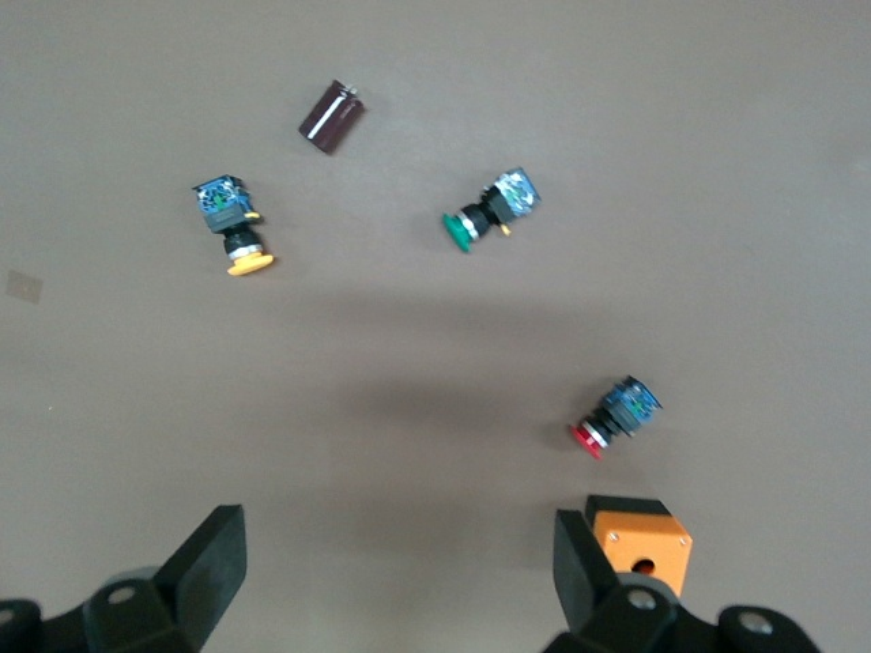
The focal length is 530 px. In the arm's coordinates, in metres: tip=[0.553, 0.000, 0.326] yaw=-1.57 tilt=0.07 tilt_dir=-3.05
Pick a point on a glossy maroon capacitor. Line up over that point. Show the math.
Glossy maroon capacitor: at (340, 108)
Going straight down, the gripper lands at: (421, 330)
Gap right in the picture: about -0.060 m
Gap up in the picture: about 0.187 m
Picture right, in the arm's axes = (cos(yaw), sin(yaw)) = (cos(-1.57), sin(-1.57)) = (0.001, -1.000)
Picture up, in the arm's axes = (-sin(yaw), cos(yaw)) = (1.000, 0.001)
Move = gap right * picture right + gap up * picture up = -0.060 * (0.001, -1.000) + 0.187 * (1.000, 0.001) = (0.187, 0.060) m
Goal = tip + move = (0.553, 0.000) + (0.187, 0.060) = (0.740, 0.060) m
Length of the move = sqrt(0.187^2 + 0.060^2) = 0.196 m
Lined up already (within 0.02 m)? 0.196 >= 0.02, so no
